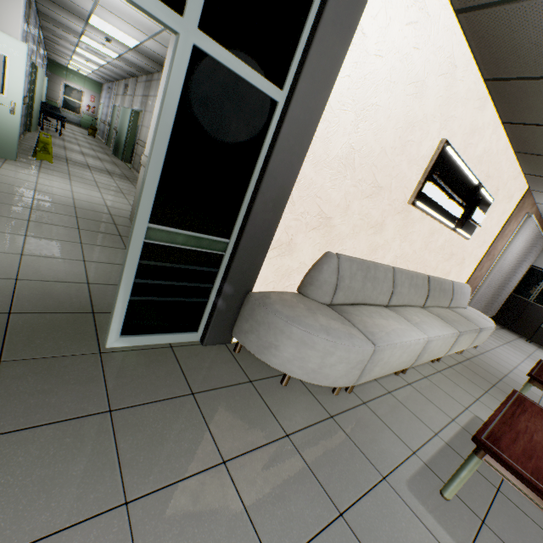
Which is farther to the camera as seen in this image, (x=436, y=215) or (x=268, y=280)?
(x=436, y=215)

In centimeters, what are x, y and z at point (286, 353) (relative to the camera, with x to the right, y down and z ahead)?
(12, 65, 215)

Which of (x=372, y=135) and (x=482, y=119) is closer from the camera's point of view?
(x=372, y=135)

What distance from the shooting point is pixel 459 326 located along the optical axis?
4.12m

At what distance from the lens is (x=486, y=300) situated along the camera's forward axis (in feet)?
24.5

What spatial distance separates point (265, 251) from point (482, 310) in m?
8.38

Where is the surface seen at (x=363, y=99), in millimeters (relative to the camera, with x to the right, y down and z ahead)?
(734, -1369, 2164)

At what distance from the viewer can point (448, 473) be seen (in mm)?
2094

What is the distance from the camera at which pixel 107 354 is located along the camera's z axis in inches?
75.1

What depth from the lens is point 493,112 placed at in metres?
3.37

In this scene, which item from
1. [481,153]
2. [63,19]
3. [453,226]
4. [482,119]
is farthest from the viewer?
[63,19]

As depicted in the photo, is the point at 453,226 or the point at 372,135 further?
the point at 453,226

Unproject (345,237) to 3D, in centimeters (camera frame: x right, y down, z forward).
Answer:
(78, -35, 286)

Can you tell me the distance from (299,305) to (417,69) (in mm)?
2268

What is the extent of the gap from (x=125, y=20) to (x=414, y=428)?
27.0 feet

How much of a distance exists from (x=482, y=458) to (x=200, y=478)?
1.75 metres

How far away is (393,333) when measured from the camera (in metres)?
2.68

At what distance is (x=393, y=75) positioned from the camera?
222 cm

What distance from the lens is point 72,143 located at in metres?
10.6

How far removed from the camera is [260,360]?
2512 millimetres

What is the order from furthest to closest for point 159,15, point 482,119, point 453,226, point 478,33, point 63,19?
point 63,19 → point 453,226 → point 482,119 → point 478,33 → point 159,15

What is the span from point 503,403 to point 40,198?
20.4ft

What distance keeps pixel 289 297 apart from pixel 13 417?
1.88 m
